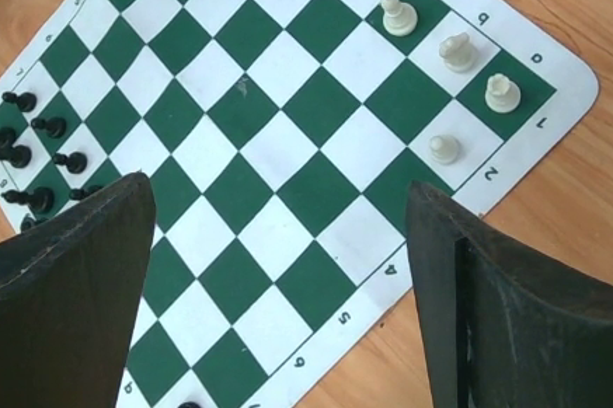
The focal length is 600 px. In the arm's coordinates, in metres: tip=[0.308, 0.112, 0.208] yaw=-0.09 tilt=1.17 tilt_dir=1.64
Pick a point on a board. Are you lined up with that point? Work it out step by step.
Board: pixel (226, 76)
Going straight down, the gripper lands at: (421, 239)
Error right in the picture ≈ -0.121 m
Error up in the picture ≈ 0.107 m
Picture right, in the arm's axes = (cos(yaw), sin(yaw)) = (cos(-0.09), sin(-0.09)) = (0.996, -0.090)
Picture up, in the arm's axes = (-sin(yaw), cos(yaw)) = (0.090, 0.996)
Move = error right × picture right + error up × picture up = -0.121 × (0.996, -0.090) + 0.107 × (0.090, 0.996) = (-0.111, 0.117) m
Target = tip + move = (0.308, 0.112) + (-0.111, 0.117) = (0.197, 0.229) m
Distance to move = √((-0.111)² + 0.117²) = 0.161 m
Lined up (within 0.02 m)? 0.161 ≥ 0.02, so no
